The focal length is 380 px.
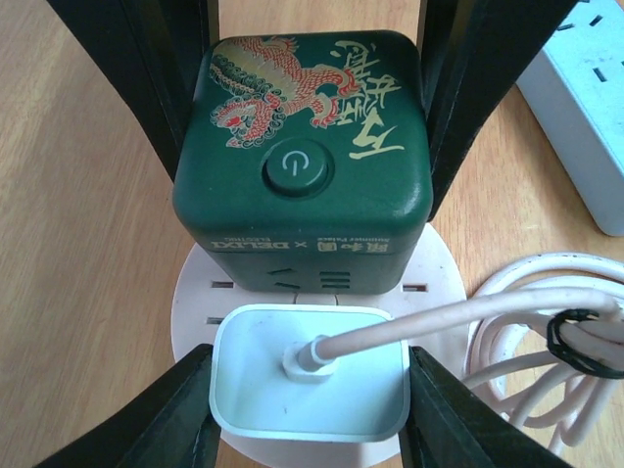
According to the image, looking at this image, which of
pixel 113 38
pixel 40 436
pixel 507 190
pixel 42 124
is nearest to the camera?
pixel 113 38

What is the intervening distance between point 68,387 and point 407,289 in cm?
13.9

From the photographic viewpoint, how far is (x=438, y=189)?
9.7 centimetres

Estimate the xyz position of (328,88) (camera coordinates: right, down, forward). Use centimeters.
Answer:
(0.4, -3.3, 8.6)

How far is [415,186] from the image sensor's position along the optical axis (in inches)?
3.00

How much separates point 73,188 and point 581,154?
0.23 meters

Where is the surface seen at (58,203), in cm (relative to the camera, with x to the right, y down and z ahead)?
(-12.2, -1.5, 18.2)

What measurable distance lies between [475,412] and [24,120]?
0.803ft

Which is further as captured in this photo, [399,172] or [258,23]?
[258,23]

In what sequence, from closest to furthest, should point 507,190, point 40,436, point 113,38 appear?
point 113,38 < point 40,436 < point 507,190

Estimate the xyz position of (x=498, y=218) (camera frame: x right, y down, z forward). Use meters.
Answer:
(0.082, -0.007, 0.169)

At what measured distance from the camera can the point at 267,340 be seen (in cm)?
8.3

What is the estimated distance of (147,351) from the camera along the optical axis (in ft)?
0.51

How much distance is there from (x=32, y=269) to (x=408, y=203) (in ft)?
0.57

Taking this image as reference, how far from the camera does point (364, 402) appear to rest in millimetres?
78

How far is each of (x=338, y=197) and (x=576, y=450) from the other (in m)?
0.14

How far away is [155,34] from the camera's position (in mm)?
73

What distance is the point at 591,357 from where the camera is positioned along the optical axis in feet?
0.23

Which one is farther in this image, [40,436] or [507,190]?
[507,190]

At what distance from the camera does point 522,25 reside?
6.4 centimetres

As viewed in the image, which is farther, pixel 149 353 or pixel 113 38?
pixel 149 353

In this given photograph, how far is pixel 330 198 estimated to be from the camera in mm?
76

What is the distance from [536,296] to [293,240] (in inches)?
1.82
